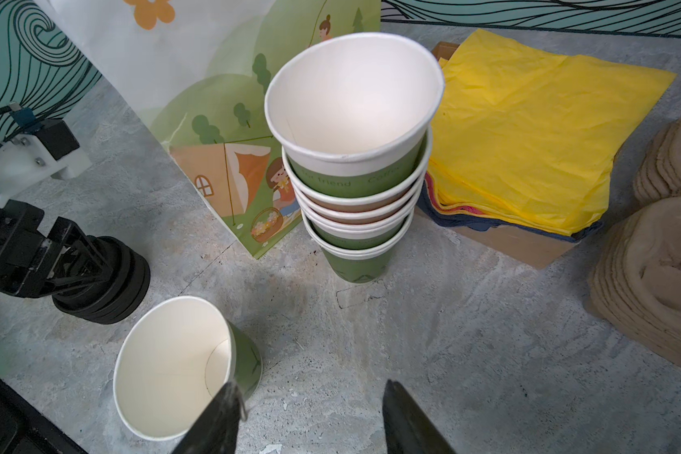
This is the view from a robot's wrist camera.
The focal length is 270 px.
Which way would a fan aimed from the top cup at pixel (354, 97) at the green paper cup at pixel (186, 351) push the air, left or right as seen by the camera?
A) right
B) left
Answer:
B
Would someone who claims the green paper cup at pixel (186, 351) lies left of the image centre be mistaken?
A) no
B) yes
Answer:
A
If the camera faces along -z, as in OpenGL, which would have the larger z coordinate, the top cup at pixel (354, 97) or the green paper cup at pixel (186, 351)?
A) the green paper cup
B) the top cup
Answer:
B
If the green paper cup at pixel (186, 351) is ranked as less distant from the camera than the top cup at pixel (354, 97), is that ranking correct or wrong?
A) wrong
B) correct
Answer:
A
